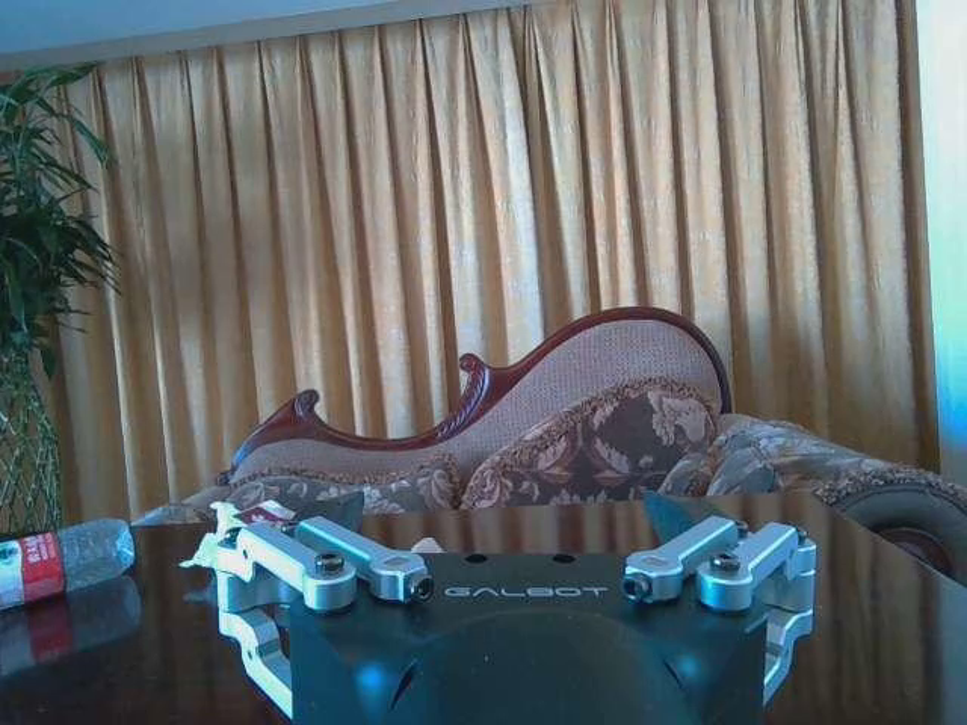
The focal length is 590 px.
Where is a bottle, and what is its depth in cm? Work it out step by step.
Pixel: (76, 558)
Edges: (56, 533), (70, 590)
Apparent size = sqrt((70 - 56)^2 + (590 - 533)^2) = 59 px
True size: about 5.7 cm
Distance = focal length * true size / apparent size = 590 * 5.7 / 59 = 57.0 cm
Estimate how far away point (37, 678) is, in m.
0.43
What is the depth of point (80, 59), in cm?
241.6
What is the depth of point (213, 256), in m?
2.55
